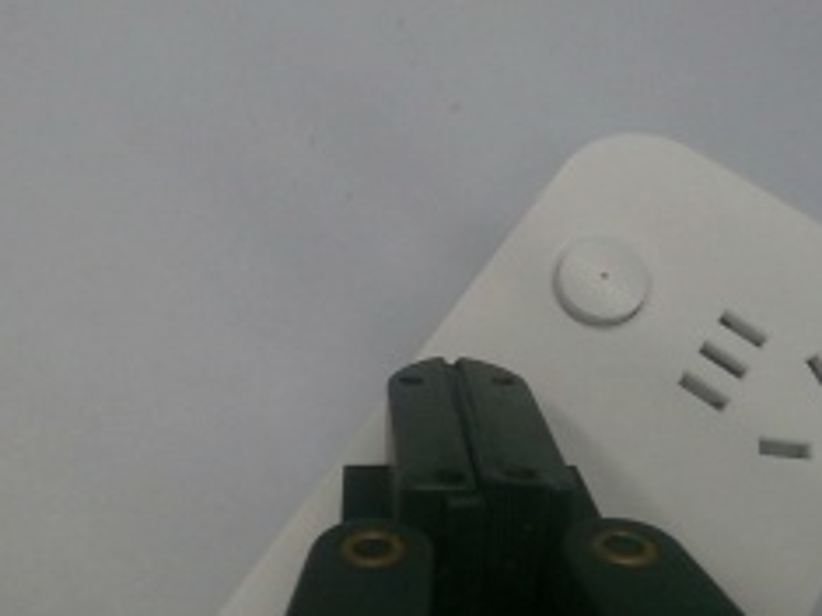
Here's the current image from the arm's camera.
Q1. Give a pixel on the power strip, and its distance along the optical axis in inches.
A1. column 746, row 397, 4.5 inches

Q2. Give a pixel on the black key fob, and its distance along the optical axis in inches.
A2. The camera can't see the black key fob from here.

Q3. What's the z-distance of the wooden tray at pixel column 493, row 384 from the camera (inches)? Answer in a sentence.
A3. No wooden tray in view, so I can't say.

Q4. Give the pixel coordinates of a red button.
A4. I don't see any red button in this image.

